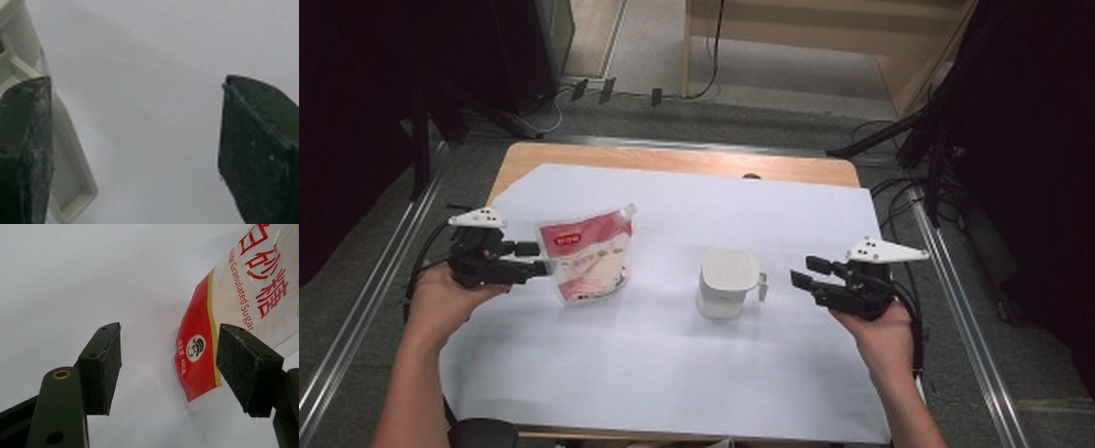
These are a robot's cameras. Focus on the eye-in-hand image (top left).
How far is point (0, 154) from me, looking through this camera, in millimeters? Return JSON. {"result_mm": 72}
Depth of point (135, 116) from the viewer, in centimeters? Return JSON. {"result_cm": 25.3}
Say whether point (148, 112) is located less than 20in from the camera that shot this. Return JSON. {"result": true}
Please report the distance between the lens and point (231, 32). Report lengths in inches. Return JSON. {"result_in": 11.3}
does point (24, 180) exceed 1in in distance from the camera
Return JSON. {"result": true}
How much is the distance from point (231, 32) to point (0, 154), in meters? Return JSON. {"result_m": 0.234}
